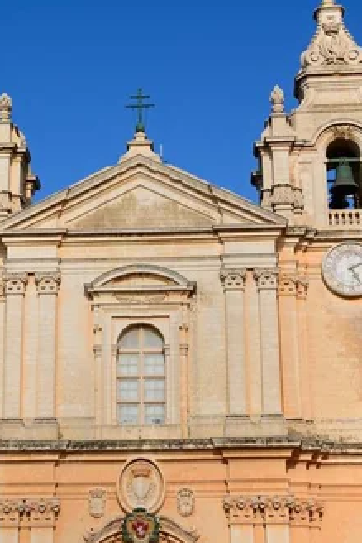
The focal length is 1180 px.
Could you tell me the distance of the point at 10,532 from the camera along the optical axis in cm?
3032

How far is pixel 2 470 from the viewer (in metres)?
30.9

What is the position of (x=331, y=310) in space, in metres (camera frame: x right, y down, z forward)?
(4.24, 1.10, 33.44)

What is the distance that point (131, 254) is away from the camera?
33.3 metres

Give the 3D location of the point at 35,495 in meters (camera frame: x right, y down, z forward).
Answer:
(-3.81, 5.87, 30.63)

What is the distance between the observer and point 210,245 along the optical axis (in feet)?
109

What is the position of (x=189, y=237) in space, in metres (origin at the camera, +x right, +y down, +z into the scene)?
(0.23, -0.95, 33.29)

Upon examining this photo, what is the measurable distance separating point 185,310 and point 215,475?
183 inches

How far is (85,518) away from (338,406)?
7.56 m

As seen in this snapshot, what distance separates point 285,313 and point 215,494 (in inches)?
215

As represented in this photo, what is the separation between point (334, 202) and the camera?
36.3 meters

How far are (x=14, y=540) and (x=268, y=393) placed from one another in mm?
7726

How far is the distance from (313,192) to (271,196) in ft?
4.21

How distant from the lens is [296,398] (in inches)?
1261

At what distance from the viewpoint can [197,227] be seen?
3334 centimetres

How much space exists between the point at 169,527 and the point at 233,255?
7.69m

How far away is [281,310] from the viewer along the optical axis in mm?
32891

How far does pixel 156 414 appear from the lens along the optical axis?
31.9m
